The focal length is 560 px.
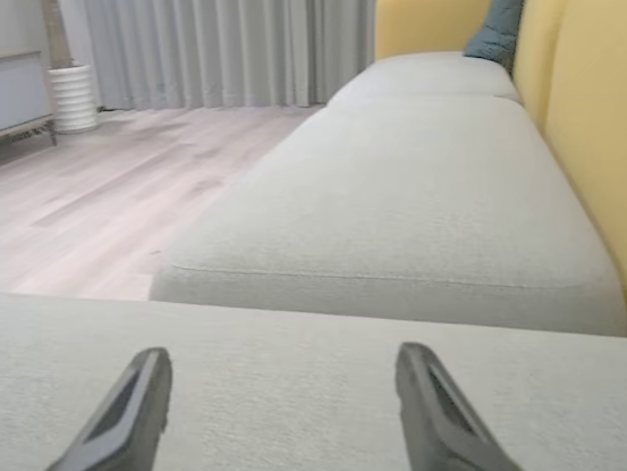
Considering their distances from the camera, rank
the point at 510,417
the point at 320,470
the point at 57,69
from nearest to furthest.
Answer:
the point at 320,470
the point at 510,417
the point at 57,69

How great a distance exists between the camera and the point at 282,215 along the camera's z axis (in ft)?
2.47

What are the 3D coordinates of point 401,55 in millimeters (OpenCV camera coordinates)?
(415, -851, 2857)

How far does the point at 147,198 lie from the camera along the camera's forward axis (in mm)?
2141

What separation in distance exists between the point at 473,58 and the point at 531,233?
1832 millimetres

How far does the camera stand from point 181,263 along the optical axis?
696 millimetres

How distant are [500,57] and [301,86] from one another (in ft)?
5.82

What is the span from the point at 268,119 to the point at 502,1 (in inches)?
62.57

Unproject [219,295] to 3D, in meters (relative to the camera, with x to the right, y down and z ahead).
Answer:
(-0.114, 0.073, 0.664)

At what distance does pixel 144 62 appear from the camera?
4.10 m

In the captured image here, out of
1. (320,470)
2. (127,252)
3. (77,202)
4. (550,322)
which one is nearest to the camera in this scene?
(320,470)

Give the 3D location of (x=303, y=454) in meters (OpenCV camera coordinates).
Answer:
(-0.006, 0.123, 0.300)

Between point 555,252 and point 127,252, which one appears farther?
point 127,252

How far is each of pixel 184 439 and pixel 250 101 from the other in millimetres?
3862

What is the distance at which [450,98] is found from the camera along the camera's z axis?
1.53 meters

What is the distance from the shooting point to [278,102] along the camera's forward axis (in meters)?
3.98

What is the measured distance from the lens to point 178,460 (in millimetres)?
298

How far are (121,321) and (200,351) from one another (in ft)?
0.34

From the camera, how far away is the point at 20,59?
290.6 centimetres

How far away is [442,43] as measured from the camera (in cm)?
273.6

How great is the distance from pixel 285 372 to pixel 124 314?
0.19m

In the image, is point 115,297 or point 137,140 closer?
point 115,297

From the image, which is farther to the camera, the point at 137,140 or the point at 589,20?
the point at 137,140
